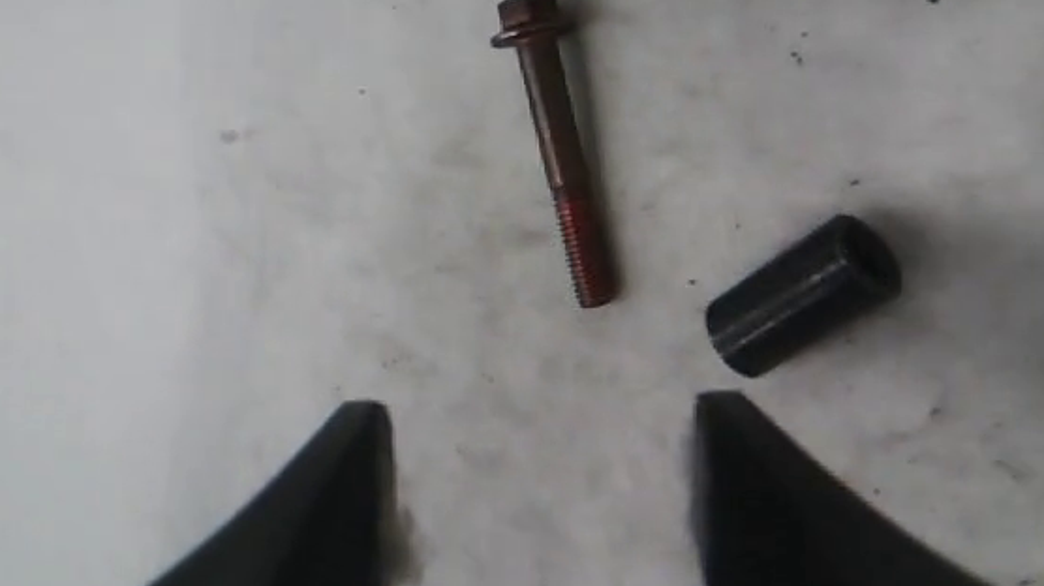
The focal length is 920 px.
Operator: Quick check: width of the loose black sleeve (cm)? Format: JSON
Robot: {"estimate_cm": 1.7}
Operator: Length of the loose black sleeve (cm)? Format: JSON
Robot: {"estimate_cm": 3.7}
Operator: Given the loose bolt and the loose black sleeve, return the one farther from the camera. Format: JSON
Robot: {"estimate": "loose bolt"}
